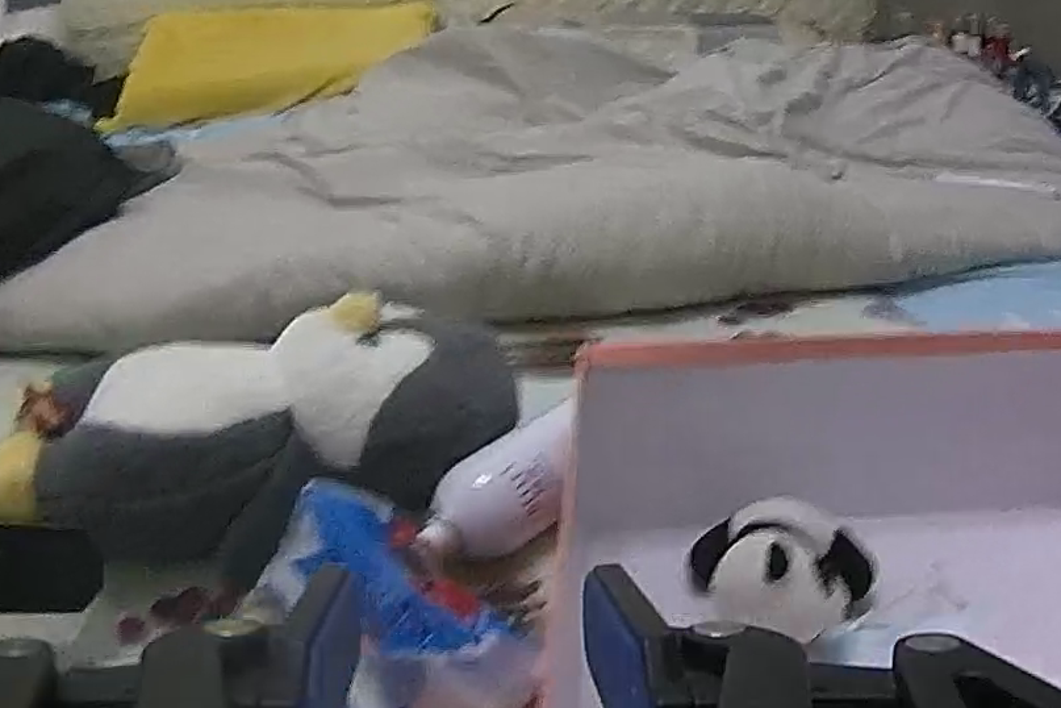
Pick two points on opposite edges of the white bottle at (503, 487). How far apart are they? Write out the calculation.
Physical size ≈ 5.7 cm
Endpoints: (480, 451), (535, 536)
Apparent size = sqrt((535 - 480)^2 + (536 - 451)^2) = 101 px
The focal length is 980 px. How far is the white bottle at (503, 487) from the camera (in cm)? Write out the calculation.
Depth = focal length * physical size / apparent size = 980 * 5.7 / 101 = 55.3 cm
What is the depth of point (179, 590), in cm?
53.9
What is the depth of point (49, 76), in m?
1.934
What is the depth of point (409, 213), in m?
0.879
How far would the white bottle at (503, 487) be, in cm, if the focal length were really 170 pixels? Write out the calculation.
Depth = focal length * physical size / apparent size = 170 * 5.7 / 101 = 9.6 cm
